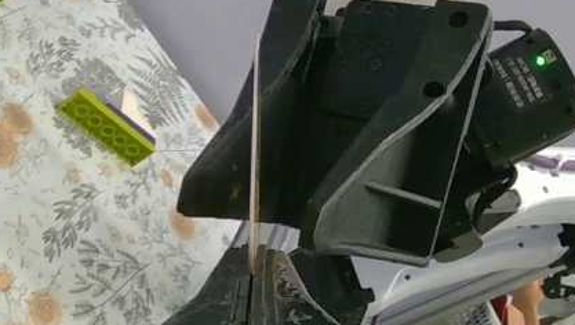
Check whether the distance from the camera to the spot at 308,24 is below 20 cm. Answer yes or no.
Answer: no
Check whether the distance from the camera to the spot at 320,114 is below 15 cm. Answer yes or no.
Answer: no
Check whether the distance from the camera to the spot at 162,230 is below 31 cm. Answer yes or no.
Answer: no
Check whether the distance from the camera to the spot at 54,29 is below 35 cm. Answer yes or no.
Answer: no
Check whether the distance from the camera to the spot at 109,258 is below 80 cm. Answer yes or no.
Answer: yes
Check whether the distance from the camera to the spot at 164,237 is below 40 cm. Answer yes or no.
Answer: no
